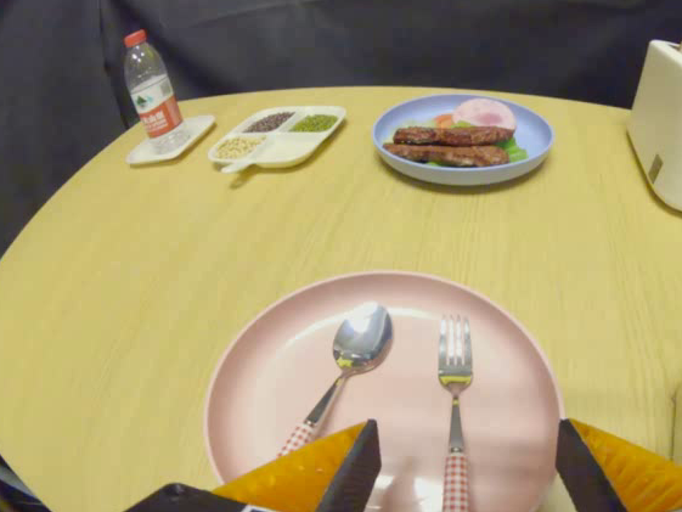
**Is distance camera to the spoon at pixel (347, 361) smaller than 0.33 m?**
Yes

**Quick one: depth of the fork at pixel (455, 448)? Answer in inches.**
Approx. 7.2 in

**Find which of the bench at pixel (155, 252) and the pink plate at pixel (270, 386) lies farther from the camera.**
The bench

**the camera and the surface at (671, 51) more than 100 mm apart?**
Yes

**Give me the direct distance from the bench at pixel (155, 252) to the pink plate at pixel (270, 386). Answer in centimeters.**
Approx. 23.3 cm

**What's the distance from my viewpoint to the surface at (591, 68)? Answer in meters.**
Approx. 0.505 m

